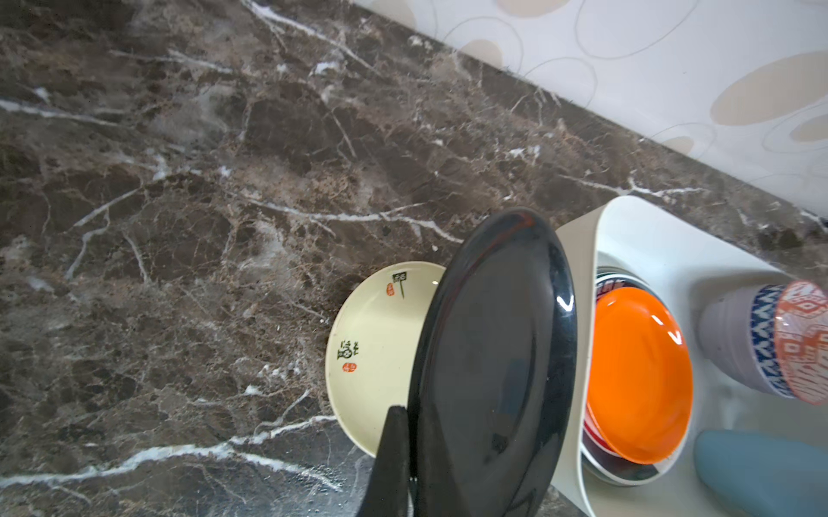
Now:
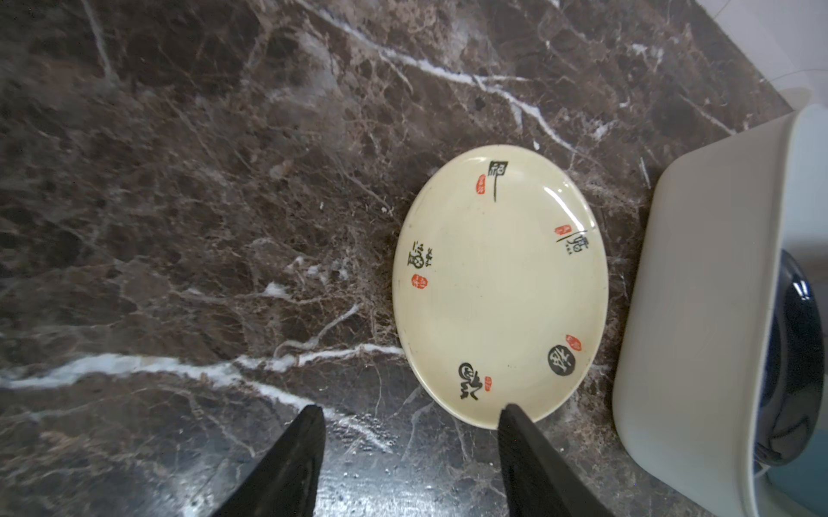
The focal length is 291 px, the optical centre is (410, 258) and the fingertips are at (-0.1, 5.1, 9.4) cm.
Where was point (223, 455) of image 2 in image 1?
[225, 504]
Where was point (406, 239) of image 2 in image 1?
[334, 341]
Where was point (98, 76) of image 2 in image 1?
[141, 283]
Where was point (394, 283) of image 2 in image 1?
[327, 373]
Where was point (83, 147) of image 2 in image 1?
[134, 326]
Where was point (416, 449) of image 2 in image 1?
[361, 487]
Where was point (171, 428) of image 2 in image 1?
[192, 490]
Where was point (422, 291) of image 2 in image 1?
[352, 373]
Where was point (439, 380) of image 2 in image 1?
[368, 436]
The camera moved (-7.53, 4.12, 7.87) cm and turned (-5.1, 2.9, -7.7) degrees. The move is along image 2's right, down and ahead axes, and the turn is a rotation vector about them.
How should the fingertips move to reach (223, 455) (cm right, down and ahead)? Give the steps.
Same point in image 1: (225, 504)
Lens distortion: small
With the camera's turn undone = (225, 504) rotated by (5.1, -2.9, 7.7) degrees = (187, 444)
Parallax in x = 187 - 223 = -36 px
Pixels from centre = 187 - 410 = -223 px
Depth = (focal length × move right - pixels from centre × move ahead) / parallax = (291 × (-7.53) - (-223) × 7.87) / (-36) = (-2191.23 - (-1755.01)) / (-36) = -436.22 / (-36) = 12.1 cm
Right of the camera ≈ -7.8 cm
Down from the camera ≈ 7.7 cm
Offset = (right, down, depth) - fingertips = (-7.8, 7.7, 12.1) - (-0.1, 5.1, 9.4) = (-7.7, 2.6, 2.7) cm
Between the fingers? no
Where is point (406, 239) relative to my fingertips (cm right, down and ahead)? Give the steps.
Same point in image 1: (334, 341)
Lens distortion: small
With the camera's turn undone = (334, 341) rotated by (5.1, -2.9, 7.7) degrees = (311, 303)
Parallax in x = 311 - 406 = -95 px
Pixels from centre = 311 - 410 = -99 px
Depth = (focal length × move right - pixels from centre × move ahead) / parallax = (291 × (-7.53) - (-99) × 7.87) / (-95) = (-2191.23 - (-779.13)) / (-95) = -1412.1 / (-95) = 14.9 cm
Right of the camera = (x - centre x) × depth / focal length = (406 - 410) × 14.9 / 291 = -0.2 cm
Down from the camera = (y - centre y) × depth / focal length = (239 - 258) × 14.9 / 291 = -1.0 cm
Offset = (right, down, depth) - fingertips = (-0.2, -1.0, 14.9) - (-0.1, 5.1, 9.4) = (-0.1, -6.1, 5.5) cm
Between the fingers? no
